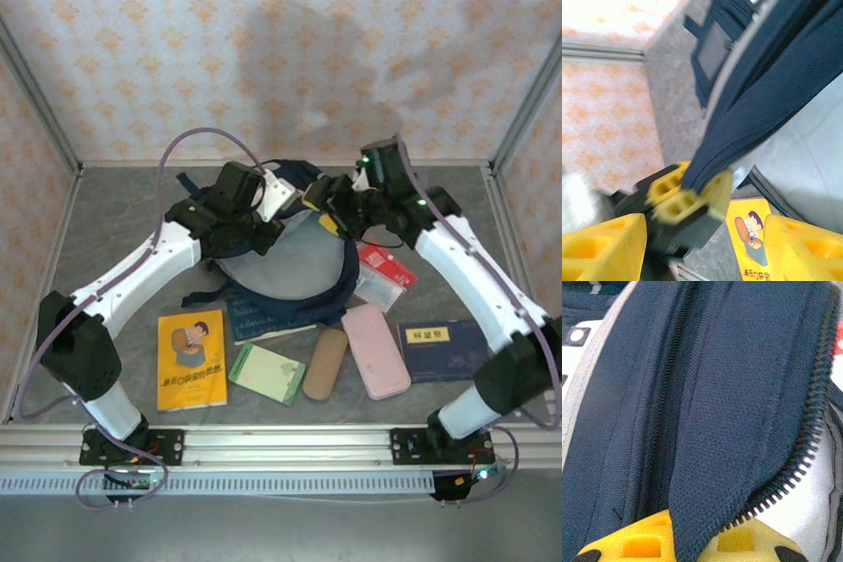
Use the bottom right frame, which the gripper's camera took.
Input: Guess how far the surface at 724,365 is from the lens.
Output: Maybe 7.3 cm.
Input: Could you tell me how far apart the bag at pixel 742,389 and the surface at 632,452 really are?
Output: I get 4.7 cm.
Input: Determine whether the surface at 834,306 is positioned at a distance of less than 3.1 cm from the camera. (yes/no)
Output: No
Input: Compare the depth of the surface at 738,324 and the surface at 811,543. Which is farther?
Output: The farther one is the surface at 811,543.
